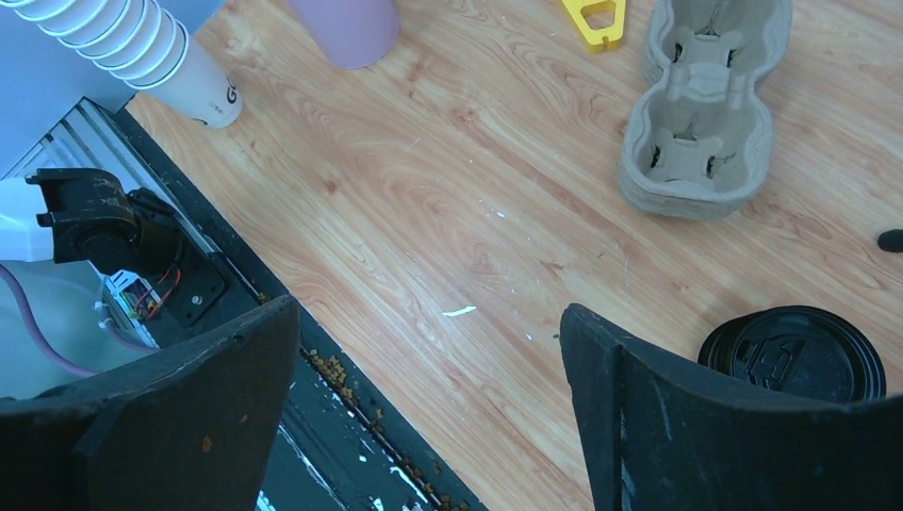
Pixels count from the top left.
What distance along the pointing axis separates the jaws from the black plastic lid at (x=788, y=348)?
69 millimetres
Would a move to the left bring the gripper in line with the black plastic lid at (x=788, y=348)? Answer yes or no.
No
